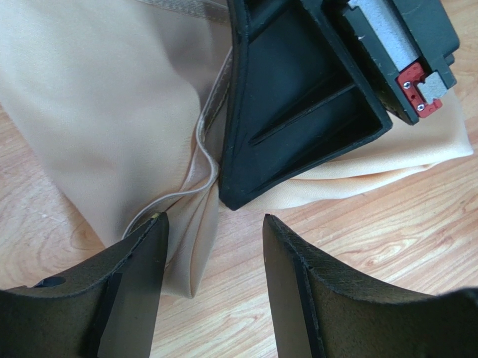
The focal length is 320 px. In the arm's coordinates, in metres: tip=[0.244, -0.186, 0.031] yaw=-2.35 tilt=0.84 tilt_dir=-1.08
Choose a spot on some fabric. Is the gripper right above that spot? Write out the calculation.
Fabric: at (102, 71)
Where the gripper would land: (205, 216)
Error right in the image ≈ -0.048 m
Error up in the image ≈ 0.070 m
Image right, in the arm's axes = (cos(yaw), sin(yaw)) = (cos(-2.35), sin(-2.35)) = (-0.703, -0.711)
Image up, in the arm's axes = (-sin(yaw), cos(yaw)) = (0.711, -0.703)
Move = error right × image right + error up × image up = -0.048 × (-0.703, -0.711) + 0.070 × (0.711, -0.703) = (0.084, -0.015) m
Target = tip + move = (0.244, -0.186) + (0.084, -0.015) = (0.328, -0.201) m
Length of the move = √(0.084² + (-0.015)²) = 0.085 m
Lined up (within 0.02 m)? 0.085 ≥ 0.02, so no
